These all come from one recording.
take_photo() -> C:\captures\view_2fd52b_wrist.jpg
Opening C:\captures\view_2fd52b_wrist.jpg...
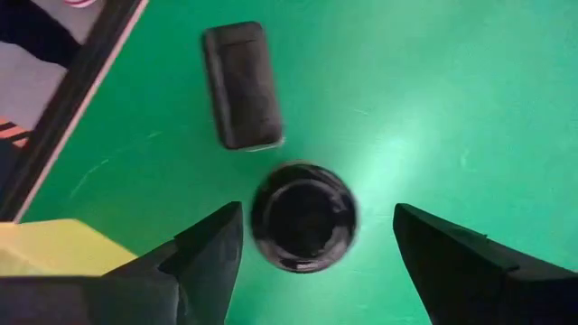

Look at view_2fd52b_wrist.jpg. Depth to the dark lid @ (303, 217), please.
11.5 cm
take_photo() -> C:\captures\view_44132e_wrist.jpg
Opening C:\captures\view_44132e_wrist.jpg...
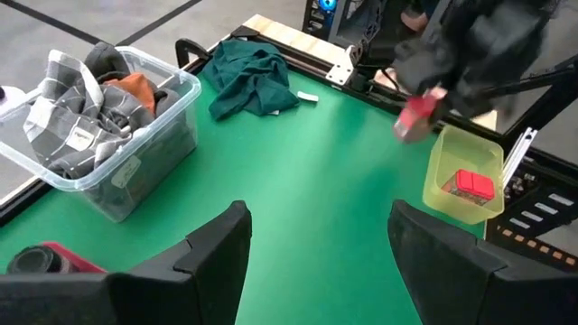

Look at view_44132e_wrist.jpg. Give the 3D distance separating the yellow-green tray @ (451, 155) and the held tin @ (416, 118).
21.8 cm
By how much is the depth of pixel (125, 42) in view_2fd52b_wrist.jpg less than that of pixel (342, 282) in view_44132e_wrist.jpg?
25.9 cm
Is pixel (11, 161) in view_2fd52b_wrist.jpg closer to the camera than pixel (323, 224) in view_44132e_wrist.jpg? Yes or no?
yes
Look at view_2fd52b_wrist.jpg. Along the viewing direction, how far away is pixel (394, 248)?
22.7 cm
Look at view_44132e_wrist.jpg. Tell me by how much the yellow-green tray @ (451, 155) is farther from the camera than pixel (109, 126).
23.0 cm
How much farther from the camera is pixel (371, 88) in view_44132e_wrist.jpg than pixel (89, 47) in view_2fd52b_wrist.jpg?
54.1 cm
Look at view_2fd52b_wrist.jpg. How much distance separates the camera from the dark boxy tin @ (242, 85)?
13.5 cm
